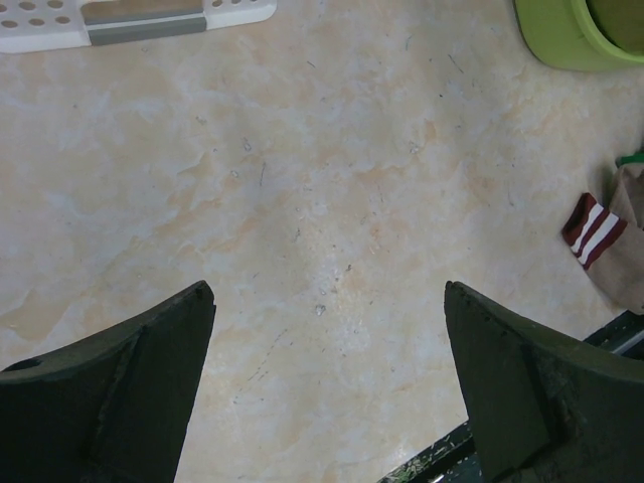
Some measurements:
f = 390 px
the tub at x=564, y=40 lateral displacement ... right: 224 millimetres
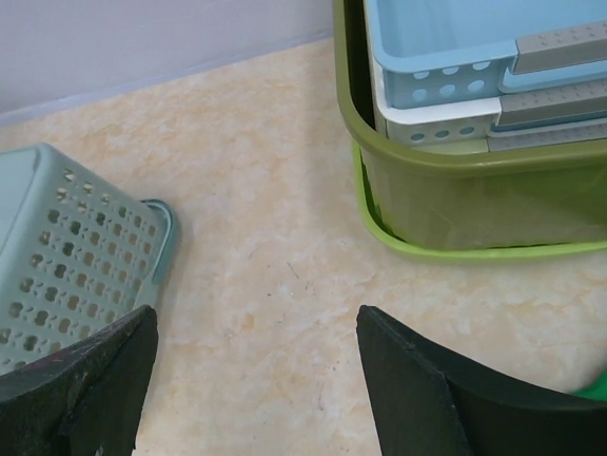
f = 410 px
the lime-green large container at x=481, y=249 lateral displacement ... right: 186 millimetres
